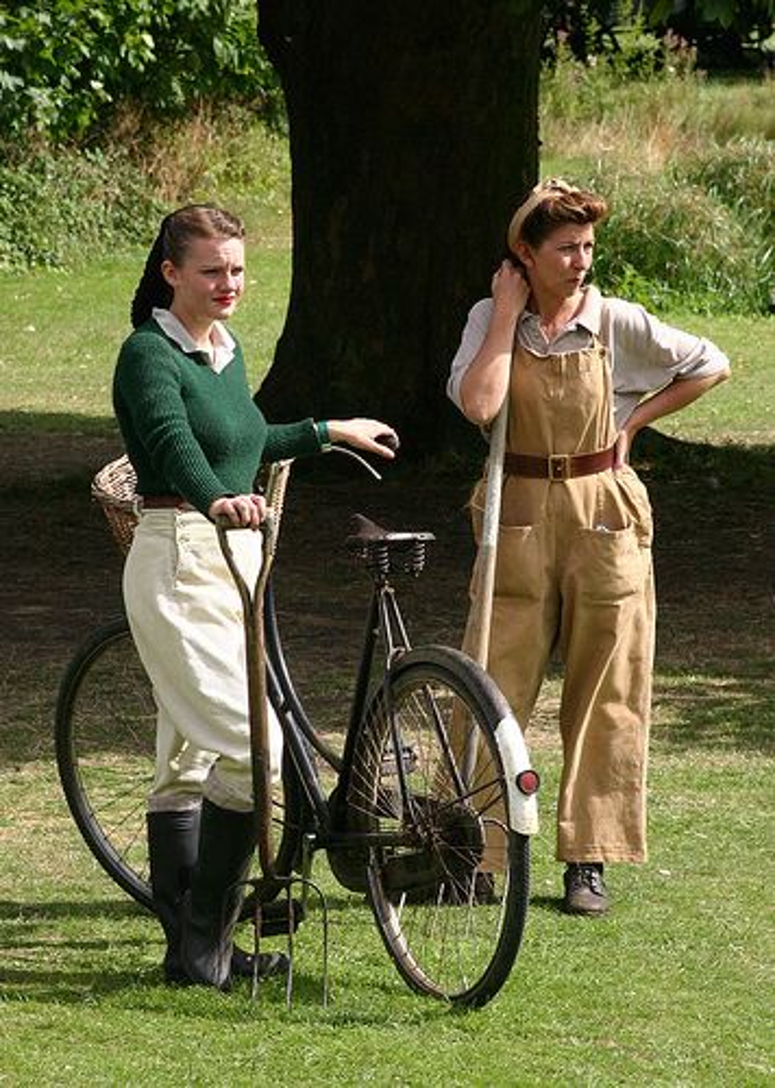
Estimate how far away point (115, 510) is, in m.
11.96
